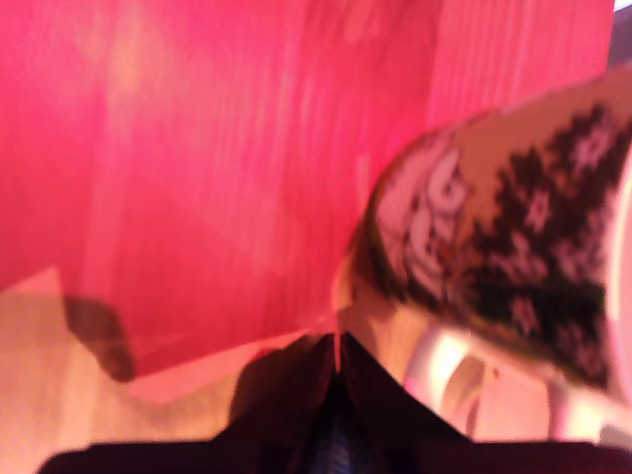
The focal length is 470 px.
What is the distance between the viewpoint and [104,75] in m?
0.111

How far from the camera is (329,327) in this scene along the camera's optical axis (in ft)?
0.473

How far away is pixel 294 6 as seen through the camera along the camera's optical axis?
0.429 ft

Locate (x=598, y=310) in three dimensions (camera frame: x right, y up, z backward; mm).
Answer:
(46, -12, -78)

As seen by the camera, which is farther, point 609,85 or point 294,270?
point 294,270

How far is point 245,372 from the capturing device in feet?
0.436

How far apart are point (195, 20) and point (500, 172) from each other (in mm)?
82

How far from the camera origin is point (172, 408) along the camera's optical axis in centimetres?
12.4

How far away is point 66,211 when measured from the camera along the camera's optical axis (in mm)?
109

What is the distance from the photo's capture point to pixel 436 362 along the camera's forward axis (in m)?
0.130

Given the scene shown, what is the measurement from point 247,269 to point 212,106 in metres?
0.044

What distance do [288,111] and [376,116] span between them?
0.097ft

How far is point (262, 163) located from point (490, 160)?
5.8 centimetres

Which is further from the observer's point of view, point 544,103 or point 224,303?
point 224,303

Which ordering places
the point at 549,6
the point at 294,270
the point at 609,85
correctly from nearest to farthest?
the point at 609,85
the point at 294,270
the point at 549,6

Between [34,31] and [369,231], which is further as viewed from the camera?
[369,231]

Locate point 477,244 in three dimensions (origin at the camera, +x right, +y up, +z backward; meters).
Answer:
(0.035, -0.002, -0.103)

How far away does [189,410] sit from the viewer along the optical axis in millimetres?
126

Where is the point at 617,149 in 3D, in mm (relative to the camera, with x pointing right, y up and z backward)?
(50, 15, -79)

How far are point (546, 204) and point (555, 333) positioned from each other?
0.078 feet

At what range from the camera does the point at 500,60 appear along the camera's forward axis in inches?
6.58

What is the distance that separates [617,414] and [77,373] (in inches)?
4.51

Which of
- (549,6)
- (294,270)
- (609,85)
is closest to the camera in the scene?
(609,85)
